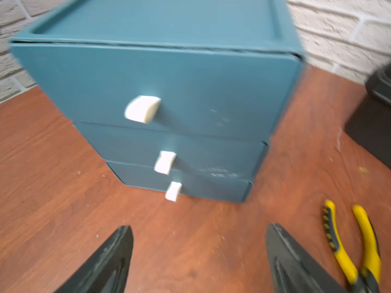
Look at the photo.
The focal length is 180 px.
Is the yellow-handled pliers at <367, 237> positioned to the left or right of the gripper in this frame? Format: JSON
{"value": "right"}
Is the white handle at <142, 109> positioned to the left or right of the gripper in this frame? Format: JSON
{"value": "left"}
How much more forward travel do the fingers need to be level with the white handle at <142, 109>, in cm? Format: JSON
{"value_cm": 5.0}
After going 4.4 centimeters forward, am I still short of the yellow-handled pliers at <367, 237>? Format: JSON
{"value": true}
